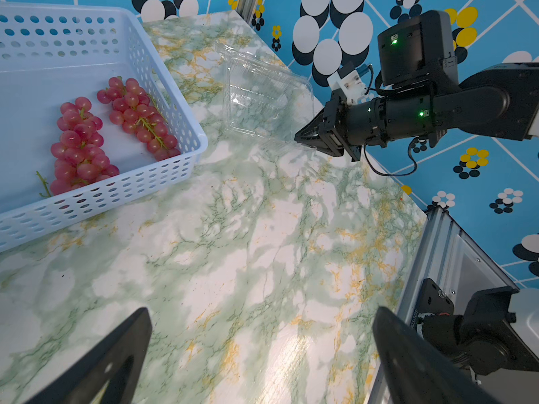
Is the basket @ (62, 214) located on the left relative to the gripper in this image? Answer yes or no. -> Yes.
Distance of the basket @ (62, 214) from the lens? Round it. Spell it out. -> Twenty-four centimetres.
